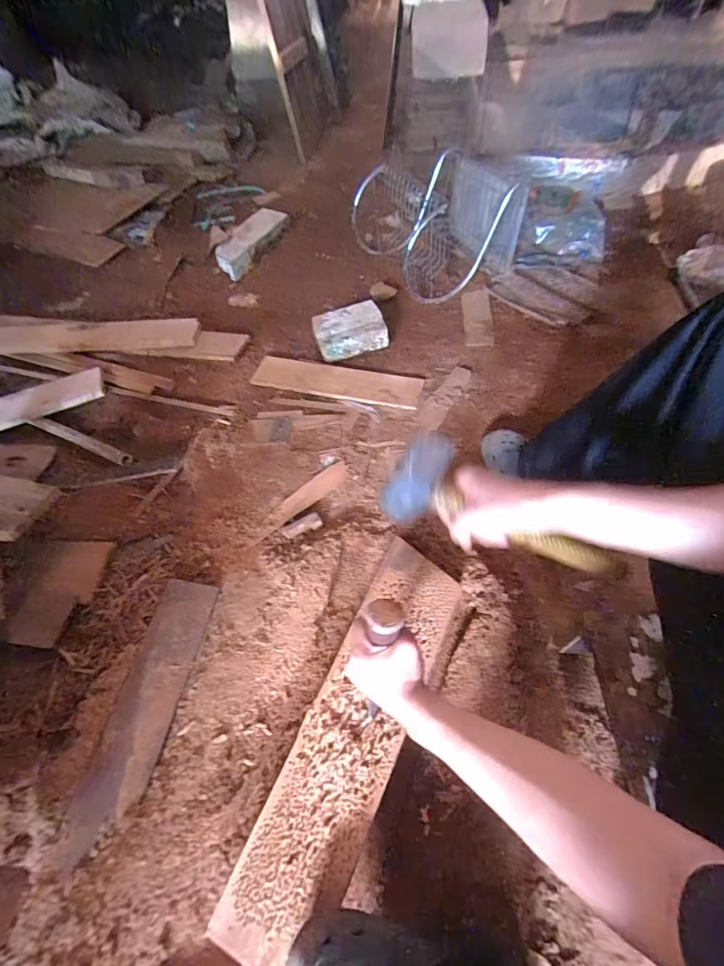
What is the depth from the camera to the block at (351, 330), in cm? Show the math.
Edge pixels: (316, 342), (385, 321)
Real size across the line of sight: about 17.7 cm
Apparent size = sqrt((385 - 316)^2 + (342 - 321)^2) = 72 px
Focal length: about 400 px
Depth = focal length * real size / apparent size = 400 * 17.7 / 72 = 98.3 cm
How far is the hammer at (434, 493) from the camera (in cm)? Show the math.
Edge pixels: (413, 439), (602, 573)
Real size across the line of sight: about 24.3 cm
Apparent size = sqrt((602 - 413)^2 + (573 - 439)^2) = 232 px
Depth = focal length * real size / apparent size = 400 * 24.3 / 232 = 41.9 cm
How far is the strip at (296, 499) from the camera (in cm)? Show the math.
Edge pixels: (258, 531), (347, 466)
Real size across the line of sight: about 21.3 cm
Apparent size = sqrt((347 - 258)^2 + (531 - 466)^2) = 110 px
Depth = focal length * real size / apparent size = 400 * 21.3 / 110 = 77.5 cm
